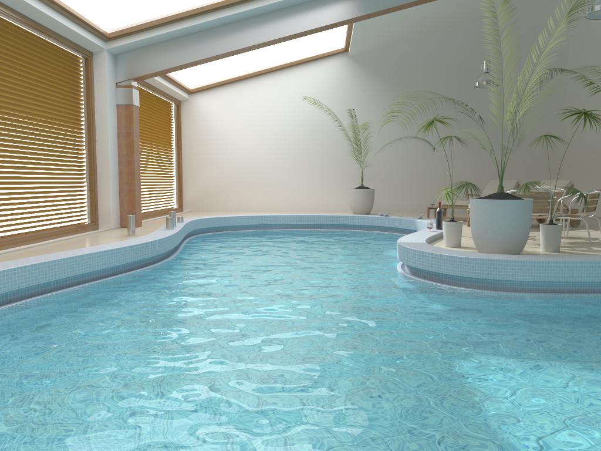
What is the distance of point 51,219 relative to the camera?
797 centimetres

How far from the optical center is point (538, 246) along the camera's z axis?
673cm

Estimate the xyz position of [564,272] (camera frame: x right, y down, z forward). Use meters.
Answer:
(2.54, 0.46, 5.02)

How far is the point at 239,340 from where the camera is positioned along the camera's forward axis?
3592mm

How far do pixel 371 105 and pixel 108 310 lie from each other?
10817mm

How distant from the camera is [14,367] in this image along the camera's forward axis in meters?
3.07

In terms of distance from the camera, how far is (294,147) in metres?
14.1

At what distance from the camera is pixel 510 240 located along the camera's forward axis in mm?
5534

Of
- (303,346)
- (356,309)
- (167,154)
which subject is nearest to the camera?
(303,346)

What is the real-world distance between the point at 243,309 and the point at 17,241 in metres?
3.87

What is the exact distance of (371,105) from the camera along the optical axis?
13886 millimetres

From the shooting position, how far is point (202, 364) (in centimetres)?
313

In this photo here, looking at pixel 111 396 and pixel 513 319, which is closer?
pixel 111 396

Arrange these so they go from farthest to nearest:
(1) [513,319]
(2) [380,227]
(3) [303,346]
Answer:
1. (2) [380,227]
2. (1) [513,319]
3. (3) [303,346]

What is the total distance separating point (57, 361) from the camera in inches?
125

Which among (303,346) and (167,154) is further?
(167,154)

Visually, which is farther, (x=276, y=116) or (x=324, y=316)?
(x=276, y=116)

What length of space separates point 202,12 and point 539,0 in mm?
8954

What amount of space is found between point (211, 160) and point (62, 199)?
6264 mm

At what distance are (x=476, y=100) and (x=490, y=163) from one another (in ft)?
5.61

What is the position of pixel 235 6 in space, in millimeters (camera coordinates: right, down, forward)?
(-1084, -3621, 8622)

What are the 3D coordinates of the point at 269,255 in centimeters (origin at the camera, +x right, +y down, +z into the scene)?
(-46, 45, 770)

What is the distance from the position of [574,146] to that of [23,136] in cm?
1235
